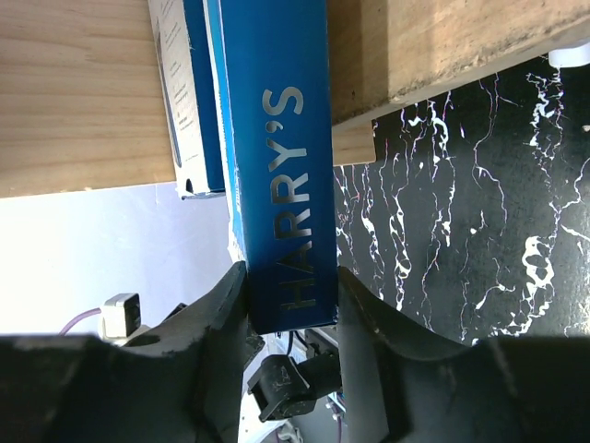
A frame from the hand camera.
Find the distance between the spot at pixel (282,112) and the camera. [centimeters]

It's about 12cm away.

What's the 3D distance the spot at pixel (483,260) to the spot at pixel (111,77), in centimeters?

About 38cm apart.

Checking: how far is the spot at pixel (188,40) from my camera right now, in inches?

About 9in.

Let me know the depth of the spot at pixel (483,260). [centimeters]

34cm, roughly.

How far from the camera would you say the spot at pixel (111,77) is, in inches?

Close to 12in.

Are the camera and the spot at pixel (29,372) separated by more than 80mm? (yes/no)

No.

